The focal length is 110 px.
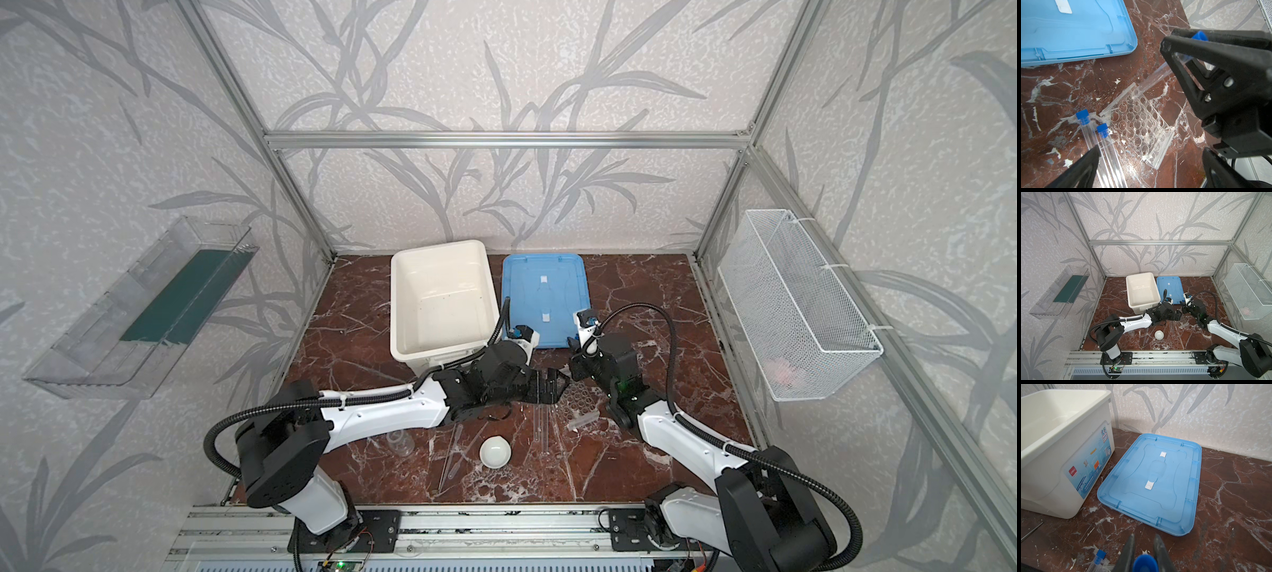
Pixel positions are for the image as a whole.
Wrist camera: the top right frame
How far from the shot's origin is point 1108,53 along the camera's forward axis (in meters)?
0.215

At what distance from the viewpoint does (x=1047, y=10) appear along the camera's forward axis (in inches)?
6.95

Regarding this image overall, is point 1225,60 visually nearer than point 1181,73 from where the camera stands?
Yes

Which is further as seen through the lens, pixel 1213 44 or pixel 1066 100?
pixel 1066 100

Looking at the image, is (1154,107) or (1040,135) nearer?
(1040,135)

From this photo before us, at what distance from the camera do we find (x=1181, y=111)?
30.3cm

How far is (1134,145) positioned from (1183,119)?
16.0cm

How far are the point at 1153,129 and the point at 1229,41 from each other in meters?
0.198

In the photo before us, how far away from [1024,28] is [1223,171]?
275mm

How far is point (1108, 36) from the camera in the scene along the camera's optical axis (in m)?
0.225

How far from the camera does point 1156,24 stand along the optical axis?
0.332m

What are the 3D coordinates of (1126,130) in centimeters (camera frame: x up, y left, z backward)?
(-6.7, 3.9, -20.6)

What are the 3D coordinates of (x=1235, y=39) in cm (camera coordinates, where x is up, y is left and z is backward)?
(4.3, -7.5, -8.6)

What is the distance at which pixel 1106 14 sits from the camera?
235 mm

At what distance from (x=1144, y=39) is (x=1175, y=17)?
0.217 meters

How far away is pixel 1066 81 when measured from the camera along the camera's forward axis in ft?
0.570

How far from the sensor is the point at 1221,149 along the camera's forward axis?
86 millimetres
